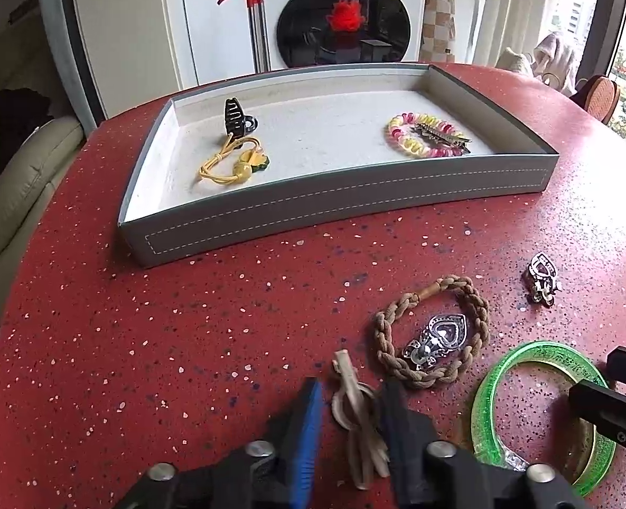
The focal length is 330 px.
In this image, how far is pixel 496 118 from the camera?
0.798 ft

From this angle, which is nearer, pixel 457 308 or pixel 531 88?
pixel 457 308

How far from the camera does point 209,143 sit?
0.275m

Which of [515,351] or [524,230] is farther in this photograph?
[524,230]

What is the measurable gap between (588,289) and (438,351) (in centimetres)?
11.8

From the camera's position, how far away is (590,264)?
159mm

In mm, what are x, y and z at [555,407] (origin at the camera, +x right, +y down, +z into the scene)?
(110, 66, 106)

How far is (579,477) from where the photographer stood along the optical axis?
7.9cm

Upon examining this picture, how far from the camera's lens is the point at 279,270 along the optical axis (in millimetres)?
171

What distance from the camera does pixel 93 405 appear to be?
127mm

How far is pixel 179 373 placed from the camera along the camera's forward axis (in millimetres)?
136

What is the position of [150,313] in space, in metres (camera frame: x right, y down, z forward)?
(-0.089, 0.029, 0.160)

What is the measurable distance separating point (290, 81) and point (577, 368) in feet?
1.138

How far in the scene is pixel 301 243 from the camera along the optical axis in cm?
18.2

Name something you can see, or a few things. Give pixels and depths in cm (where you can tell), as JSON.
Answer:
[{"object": "grey tray", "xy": [343, 191], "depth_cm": 17.5}, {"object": "yellow hair tie", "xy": [230, 164]}, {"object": "washing machine", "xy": [343, 11]}, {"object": "beige hair clip", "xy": [356, 418], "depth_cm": 11.4}, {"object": "braided rope bracelet", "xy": [430, 336]}, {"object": "metal clip", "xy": [425, 135], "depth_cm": 25.0}]

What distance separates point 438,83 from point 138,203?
1.066 ft

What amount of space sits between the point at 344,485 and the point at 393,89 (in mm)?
377

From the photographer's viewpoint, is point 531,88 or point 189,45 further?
point 189,45
